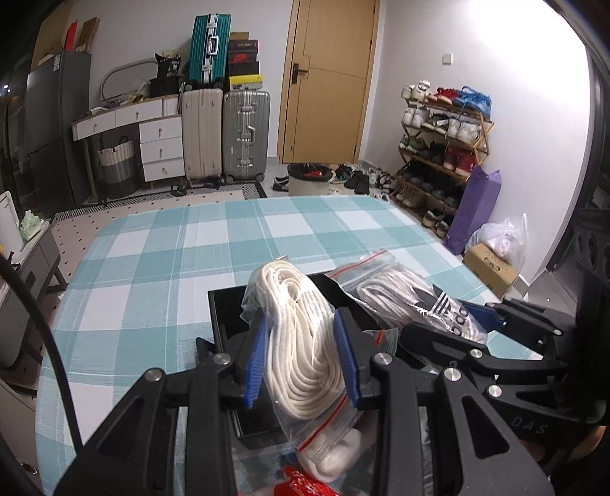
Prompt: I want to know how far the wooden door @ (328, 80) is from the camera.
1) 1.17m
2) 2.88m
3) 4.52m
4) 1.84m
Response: 4

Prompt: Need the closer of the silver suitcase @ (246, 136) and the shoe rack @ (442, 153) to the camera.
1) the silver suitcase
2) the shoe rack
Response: 2

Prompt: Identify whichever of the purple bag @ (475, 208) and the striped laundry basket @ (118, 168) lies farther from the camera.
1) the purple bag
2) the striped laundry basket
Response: 2

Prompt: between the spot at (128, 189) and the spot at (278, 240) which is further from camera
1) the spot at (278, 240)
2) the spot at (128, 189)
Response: 2

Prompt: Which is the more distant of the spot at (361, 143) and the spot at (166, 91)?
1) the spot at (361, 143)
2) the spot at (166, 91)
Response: 1

